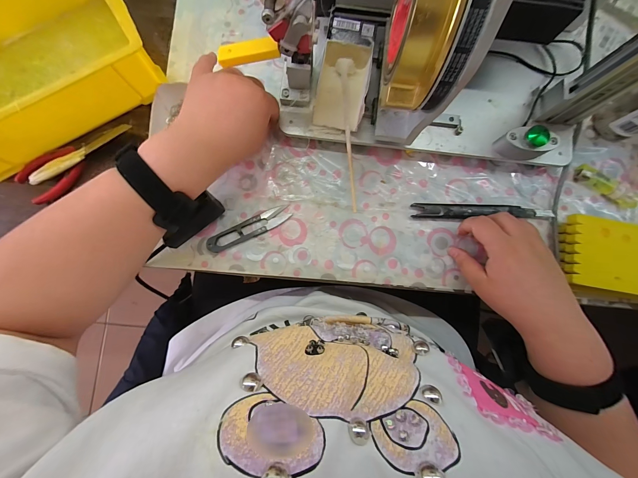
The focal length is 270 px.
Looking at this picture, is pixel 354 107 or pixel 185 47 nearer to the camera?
pixel 354 107

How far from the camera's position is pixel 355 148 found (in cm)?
33.8

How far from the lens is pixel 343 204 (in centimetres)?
32.9

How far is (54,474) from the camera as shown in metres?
0.128

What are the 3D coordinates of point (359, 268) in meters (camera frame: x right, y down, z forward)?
(0.048, 0.035, 0.319)

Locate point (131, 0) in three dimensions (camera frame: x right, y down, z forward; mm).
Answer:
(-241, -306, 348)

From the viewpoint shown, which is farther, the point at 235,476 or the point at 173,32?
the point at 173,32

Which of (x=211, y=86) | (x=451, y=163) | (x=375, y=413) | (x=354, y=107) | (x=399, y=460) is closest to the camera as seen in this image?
(x=399, y=460)

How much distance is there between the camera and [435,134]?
1.048ft

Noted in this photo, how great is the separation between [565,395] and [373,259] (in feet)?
0.677

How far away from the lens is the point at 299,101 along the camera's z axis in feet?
1.019

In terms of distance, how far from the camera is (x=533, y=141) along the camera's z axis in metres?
0.296

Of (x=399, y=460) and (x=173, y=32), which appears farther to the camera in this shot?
(x=173, y=32)

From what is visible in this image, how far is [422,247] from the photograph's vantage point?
1.073 feet

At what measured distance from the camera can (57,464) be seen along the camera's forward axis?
0.132 meters

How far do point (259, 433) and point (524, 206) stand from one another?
0.364 meters

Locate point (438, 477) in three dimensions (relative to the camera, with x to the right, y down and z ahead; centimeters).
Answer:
(6.4, 12.9, 14.6)

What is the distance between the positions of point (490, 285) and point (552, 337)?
0.209 ft

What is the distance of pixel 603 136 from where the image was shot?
34.1cm

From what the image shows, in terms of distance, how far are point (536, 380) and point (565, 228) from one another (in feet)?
0.590

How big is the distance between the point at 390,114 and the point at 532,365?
11.35 inches

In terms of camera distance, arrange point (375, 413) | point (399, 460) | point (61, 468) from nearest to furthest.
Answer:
point (61, 468), point (399, 460), point (375, 413)

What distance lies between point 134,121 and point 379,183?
12.23 inches
